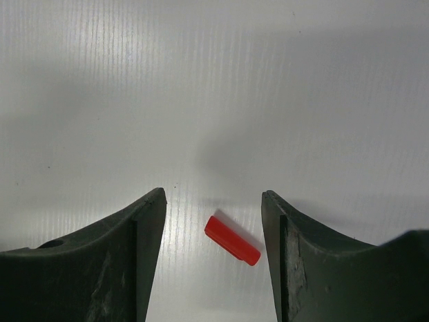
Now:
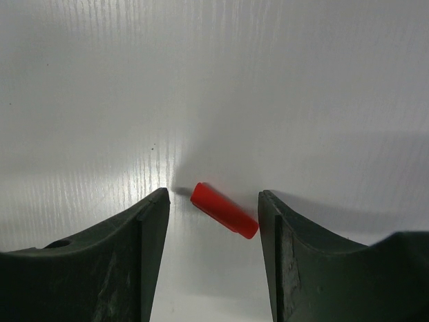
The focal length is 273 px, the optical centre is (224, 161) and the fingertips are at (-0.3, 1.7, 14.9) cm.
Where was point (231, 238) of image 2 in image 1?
[237, 267]
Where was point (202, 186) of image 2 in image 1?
[214, 219]
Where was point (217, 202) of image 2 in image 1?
[226, 233]
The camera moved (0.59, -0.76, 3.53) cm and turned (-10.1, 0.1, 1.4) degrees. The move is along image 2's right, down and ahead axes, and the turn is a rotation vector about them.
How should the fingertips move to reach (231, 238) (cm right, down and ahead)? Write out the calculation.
Match in image 1: (237, 267)
Lens distortion: small
With the camera's turn undone = (237, 267) rotated by (10.1, -0.1, -1.4) degrees = (238, 214)
Disparity in y = 214 - 238 = -24 px
Pixels from centre = 214 - 161 = 53 px
Depth = (focal length * move down - pixels from centre * move ahead) / disparity = (273 * (-0.76) - 53 * 3.53) / (-24) = (-207.48 - 187.09) / (-24) = -394.57 / (-24) = 16.4 cm
Right of the camera = (x - centre x) * depth / focal length = (231 - 224) * 16.4 / 273 = 0.4 cm
Down from the camera = (y - centre y) * depth / focal length = (238 - 161) * 16.4 / 273 = 4.6 cm
Offset = (right, down, depth) - fingertips = (0.4, 4.6, 16.4) - (-0.3, 1.7, 14.9) = (0.7, 2.9, 1.5) cm
Between the fingers? no
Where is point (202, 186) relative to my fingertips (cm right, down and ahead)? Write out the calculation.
Match in image 1: (214, 219)
Lens distortion: small
With the camera's turn undone = (214, 219) rotated by (10.1, -0.1, -1.4) degrees = (215, 170)
Disparity in y = 170 - 186 = -16 px
Pixels from centre = 170 - 161 = 9 px
Depth = (focal length * move down - pixels from centre * move ahead) / disparity = (273 * (-0.76) - 9 * 3.53) / (-16) = (-207.48 - 31.77) / (-16) = -239.25 / (-16) = 15.0 cm
Right of the camera = (x - centre x) * depth / focal length = (202 - 224) * 15.0 / 273 = -1.2 cm
Down from the camera = (y - centre y) * depth / focal length = (186 - 161) * 15.0 / 273 = 1.4 cm
Offset = (right, down, depth) - fingertips = (-1.2, 1.4, 15.0) - (-0.3, 1.7, 14.9) = (-0.9, -0.3, 0.1) cm
Between the fingers? yes
